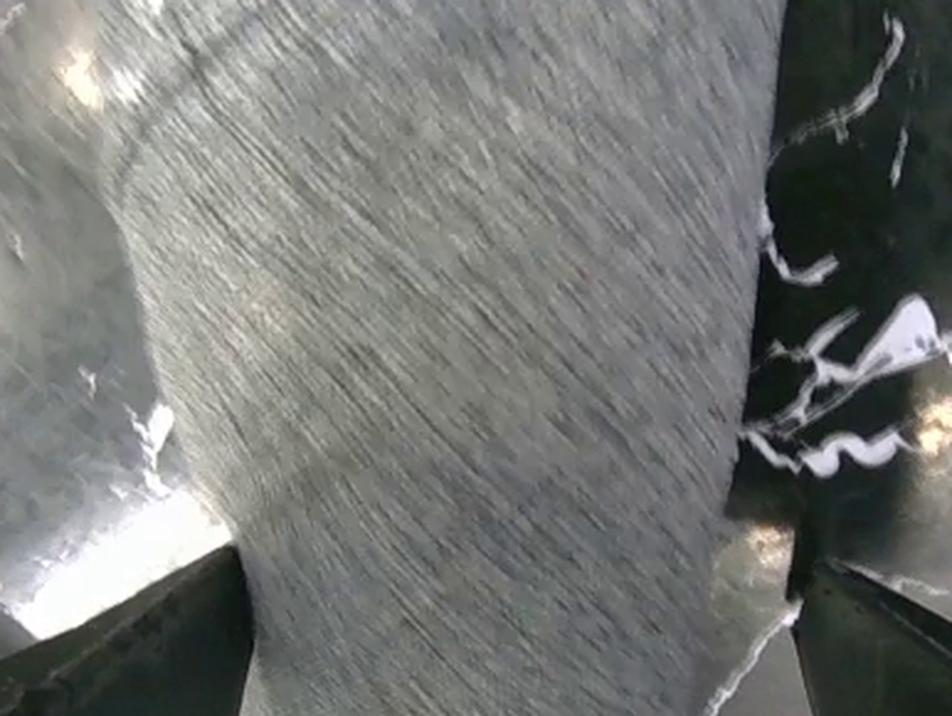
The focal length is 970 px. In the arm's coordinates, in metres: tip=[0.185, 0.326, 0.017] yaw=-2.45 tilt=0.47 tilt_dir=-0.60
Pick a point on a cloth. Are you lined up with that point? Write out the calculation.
Cloth: pixel (437, 109)
Going straight down, the gripper lands at: (516, 578)
Gap right in the picture ≈ -0.004 m
Gap up in the picture ≈ 0.071 m
Picture right, in the arm's axes = (cos(yaw), sin(yaw)) = (cos(-2.45), sin(-2.45)) = (-0.770, -0.638)
Picture up, in the arm's axes = (-sin(yaw), cos(yaw)) = (0.638, -0.770)
Move = gap right × picture right + gap up × picture up = -0.004 × (-0.770, -0.638) + 0.071 × (0.638, -0.770) = (0.048, -0.052) m
New position = tip + move = (0.185, 0.326) + (0.048, -0.052) = (0.233, 0.274) m
Distance to move = √(0.048² + (-0.052)²) = 0.071 m
Lined up (within 0.02 m)? 0.071 ≥ 0.02, so no
